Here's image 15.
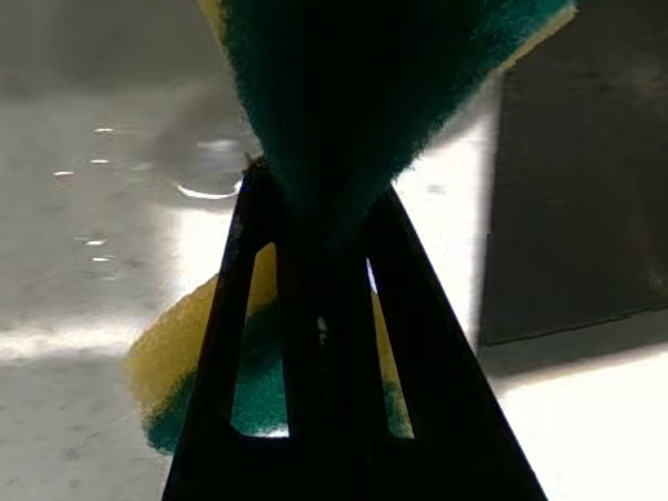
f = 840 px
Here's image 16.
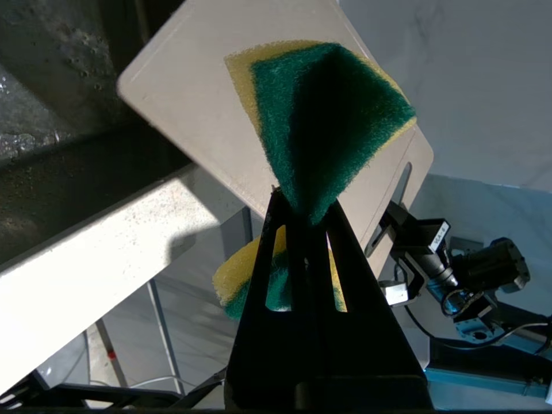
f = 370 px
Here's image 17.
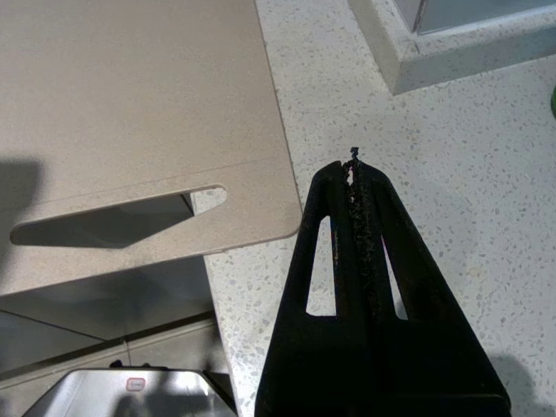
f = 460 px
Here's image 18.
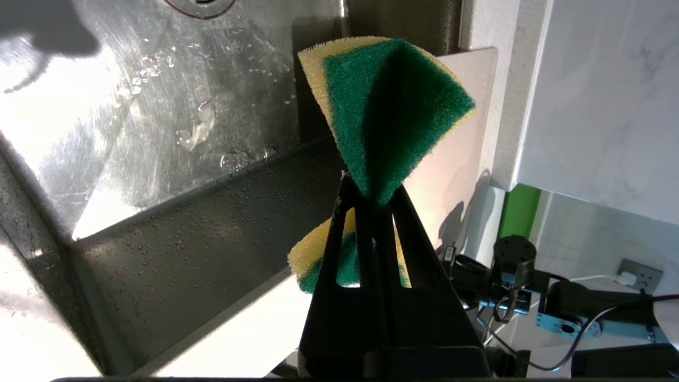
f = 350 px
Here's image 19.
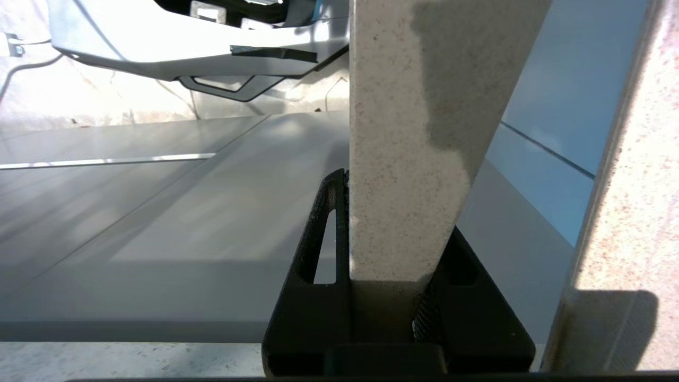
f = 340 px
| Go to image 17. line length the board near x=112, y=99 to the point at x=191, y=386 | 66 centimetres |
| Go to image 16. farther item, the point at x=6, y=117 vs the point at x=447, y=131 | the point at x=447, y=131 |
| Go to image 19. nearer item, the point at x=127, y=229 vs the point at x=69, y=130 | the point at x=127, y=229 |
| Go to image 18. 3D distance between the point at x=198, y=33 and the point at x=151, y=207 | 21 centimetres |
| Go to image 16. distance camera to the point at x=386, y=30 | 57 centimetres |
